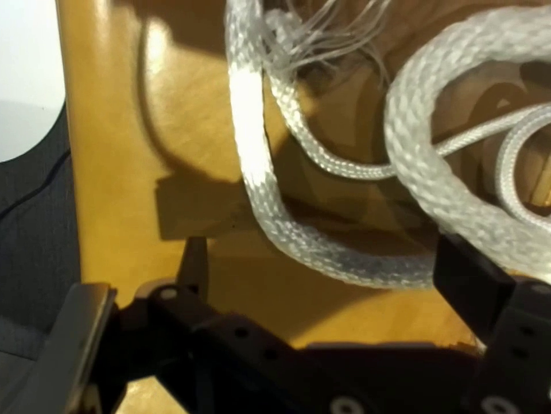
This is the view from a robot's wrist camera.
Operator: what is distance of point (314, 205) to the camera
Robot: Around 19.9 centimeters.
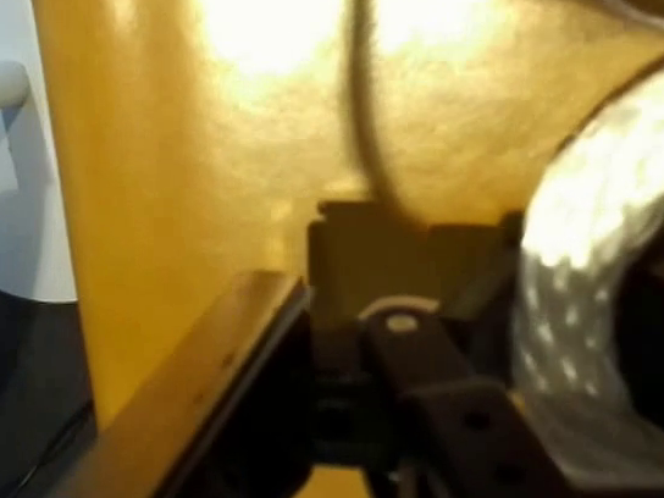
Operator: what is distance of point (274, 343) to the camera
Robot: Around 12.2 centimeters.
